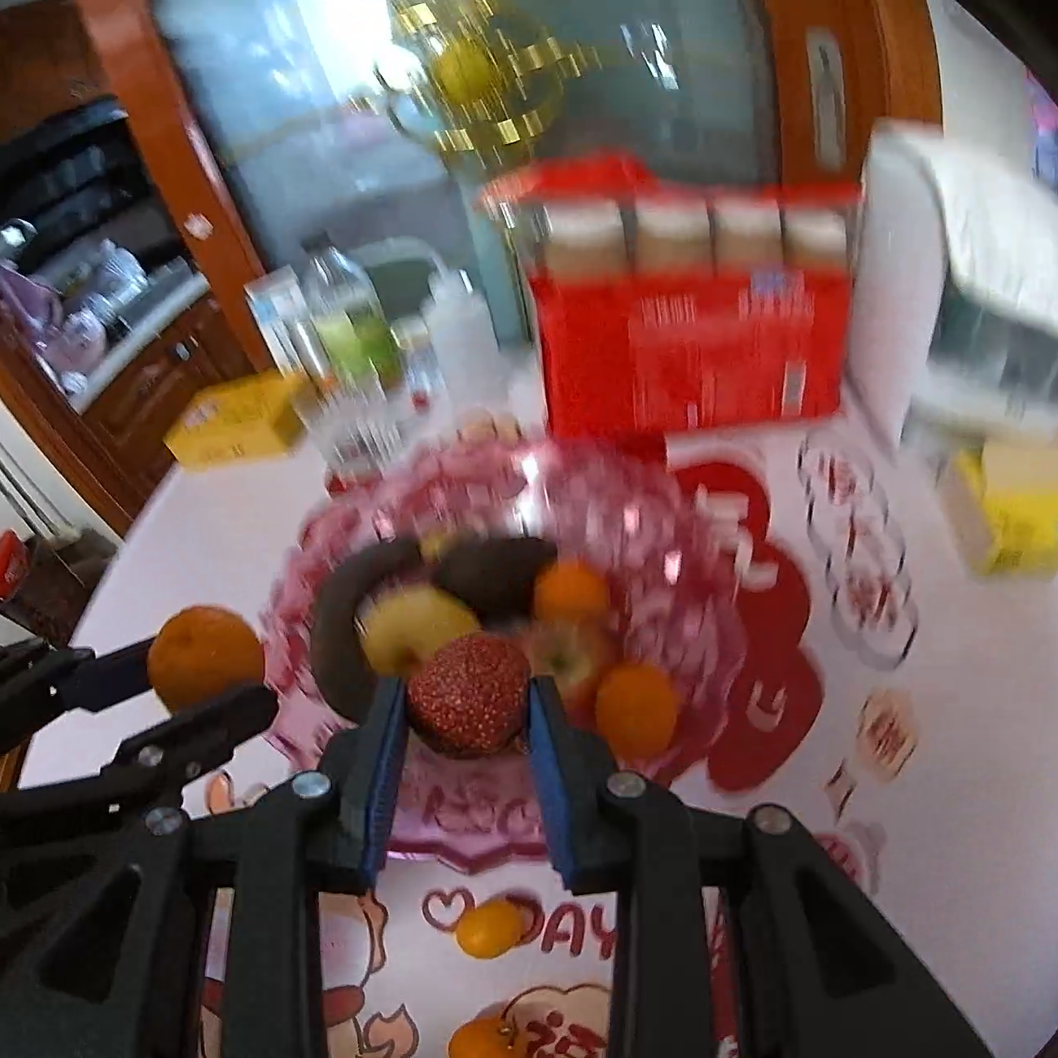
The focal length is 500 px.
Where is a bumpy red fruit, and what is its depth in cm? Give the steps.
Pixel: (469, 692)
Endpoints: (468, 634), (468, 758)
Size in pixels = 758 - 634 = 124 px
Real size ≈ 2.9 cm
Distance from the camera = focal length × real size / size in pixels = 500 × 2.9 / 124 = 11.7 cm
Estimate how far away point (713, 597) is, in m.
0.236
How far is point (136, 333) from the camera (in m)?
1.113
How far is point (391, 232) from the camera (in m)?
0.469
